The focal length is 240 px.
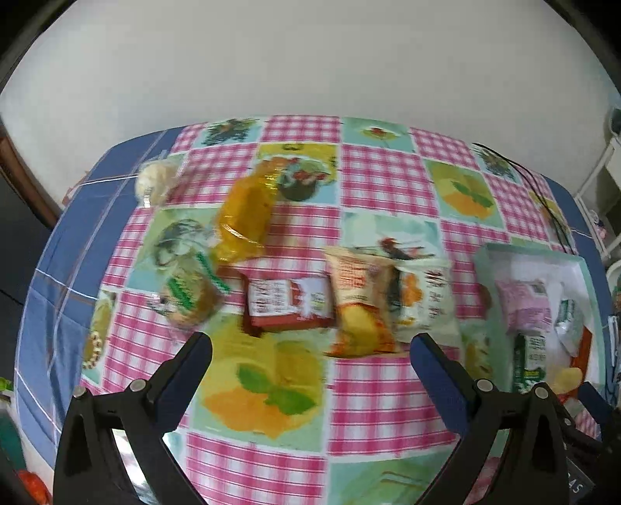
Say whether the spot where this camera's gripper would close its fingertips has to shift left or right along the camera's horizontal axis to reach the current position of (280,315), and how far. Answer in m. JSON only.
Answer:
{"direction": "left", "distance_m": 0.022}

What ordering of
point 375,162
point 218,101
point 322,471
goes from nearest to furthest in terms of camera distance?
point 322,471, point 375,162, point 218,101

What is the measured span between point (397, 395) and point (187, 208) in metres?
0.306

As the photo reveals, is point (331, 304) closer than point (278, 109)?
Yes

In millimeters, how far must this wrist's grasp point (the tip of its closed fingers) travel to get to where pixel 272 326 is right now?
59

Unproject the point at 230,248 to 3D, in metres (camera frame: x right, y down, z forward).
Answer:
(-0.069, -0.016, 0.201)

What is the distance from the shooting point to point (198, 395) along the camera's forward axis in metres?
0.170

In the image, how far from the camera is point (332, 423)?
0.529ft

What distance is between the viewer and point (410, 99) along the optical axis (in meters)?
0.304

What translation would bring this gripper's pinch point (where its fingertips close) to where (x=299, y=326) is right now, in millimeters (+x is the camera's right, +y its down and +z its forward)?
(-8, 12, 54)

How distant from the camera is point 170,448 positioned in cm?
14.1

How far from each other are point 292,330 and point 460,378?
0.150m

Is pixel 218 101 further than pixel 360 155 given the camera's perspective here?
Yes

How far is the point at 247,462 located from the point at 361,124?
1.512 ft

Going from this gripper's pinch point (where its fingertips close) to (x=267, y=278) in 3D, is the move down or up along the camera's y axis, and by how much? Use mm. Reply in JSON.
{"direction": "up", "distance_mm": 24}

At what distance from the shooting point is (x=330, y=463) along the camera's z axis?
0.143 meters

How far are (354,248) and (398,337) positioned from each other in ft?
0.325

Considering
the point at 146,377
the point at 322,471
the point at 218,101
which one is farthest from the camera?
the point at 218,101

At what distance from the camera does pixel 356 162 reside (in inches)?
11.49

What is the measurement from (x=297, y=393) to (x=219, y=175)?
277 mm

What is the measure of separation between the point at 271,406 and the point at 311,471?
67 millimetres

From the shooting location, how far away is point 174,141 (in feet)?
1.141

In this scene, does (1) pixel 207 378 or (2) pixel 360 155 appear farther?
(2) pixel 360 155

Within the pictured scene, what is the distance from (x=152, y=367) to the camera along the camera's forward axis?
0.586 ft

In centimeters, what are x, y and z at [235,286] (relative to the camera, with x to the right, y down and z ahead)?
(-7.0, 1.9, 21.8)

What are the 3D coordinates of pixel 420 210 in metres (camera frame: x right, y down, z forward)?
(0.133, -0.067, 0.257)

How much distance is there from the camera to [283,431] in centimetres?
15.8
